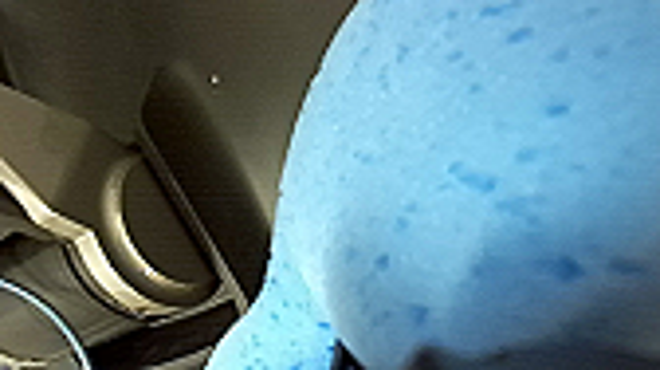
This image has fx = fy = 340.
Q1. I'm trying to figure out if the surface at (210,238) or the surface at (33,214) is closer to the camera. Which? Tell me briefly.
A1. It's the surface at (33,214).

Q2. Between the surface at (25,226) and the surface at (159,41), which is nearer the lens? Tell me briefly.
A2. The surface at (25,226).

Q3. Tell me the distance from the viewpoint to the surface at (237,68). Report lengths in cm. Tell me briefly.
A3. Maybe 25.5 centimeters.

